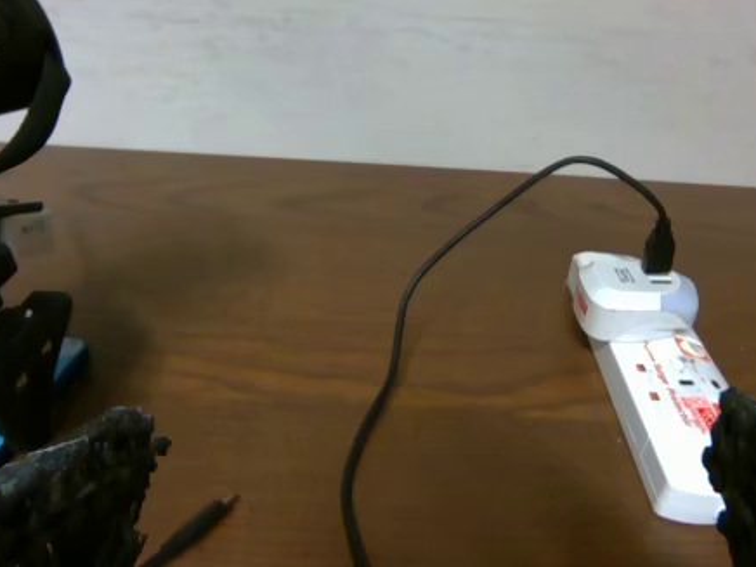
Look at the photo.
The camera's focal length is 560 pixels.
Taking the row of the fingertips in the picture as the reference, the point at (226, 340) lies above it.
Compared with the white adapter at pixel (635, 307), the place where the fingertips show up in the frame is lower.
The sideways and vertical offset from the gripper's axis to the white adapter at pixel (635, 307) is 0.131 m to the right and 0.100 m down.
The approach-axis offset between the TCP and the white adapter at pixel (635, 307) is 0.225 m.
